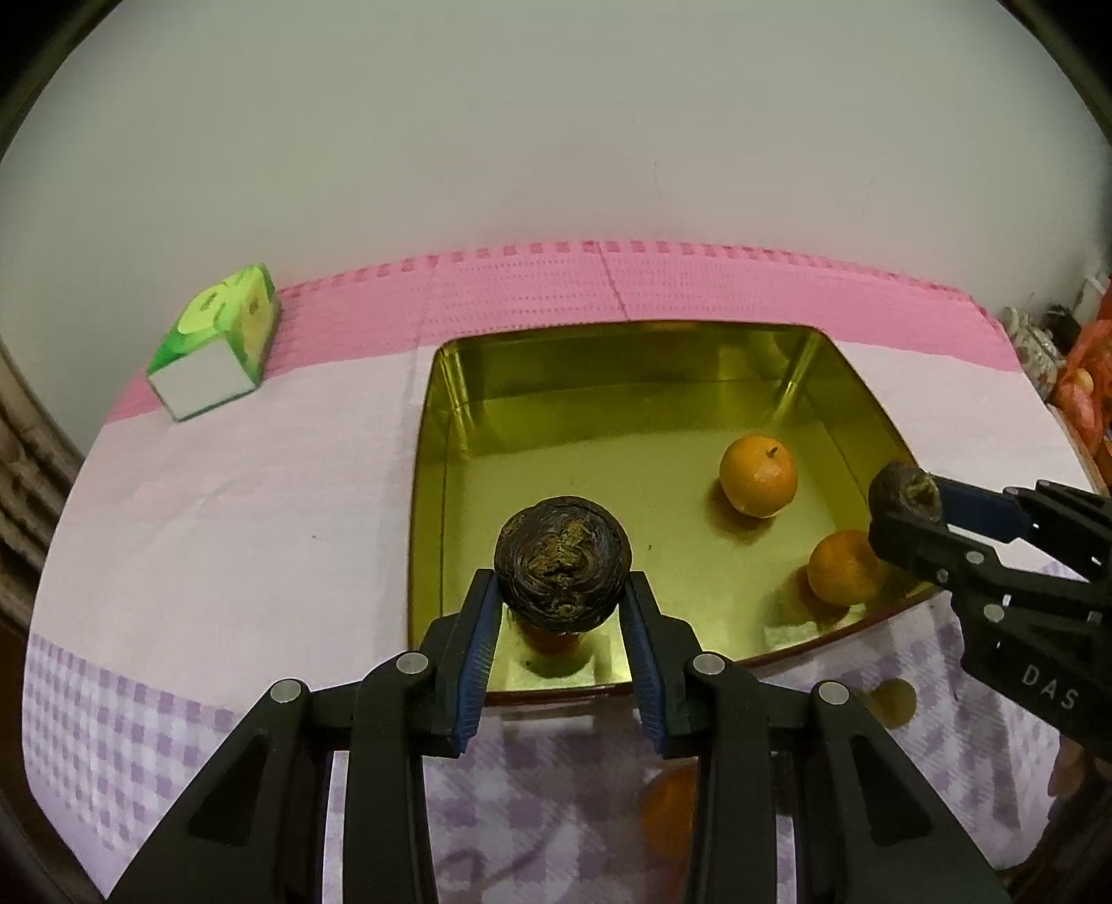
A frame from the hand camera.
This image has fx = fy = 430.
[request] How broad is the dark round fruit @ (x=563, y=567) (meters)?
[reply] roughly 0.037 m
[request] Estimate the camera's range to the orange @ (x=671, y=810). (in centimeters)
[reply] That's 10.4 cm.
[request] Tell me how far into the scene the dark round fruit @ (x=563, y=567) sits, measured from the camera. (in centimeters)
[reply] Maybe 10.6 cm.
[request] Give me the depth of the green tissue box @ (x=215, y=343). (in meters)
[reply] The camera is 0.229 m from the green tissue box @ (x=215, y=343).
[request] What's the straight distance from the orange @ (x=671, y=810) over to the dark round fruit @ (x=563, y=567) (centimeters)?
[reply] Approximately 9.4 cm.
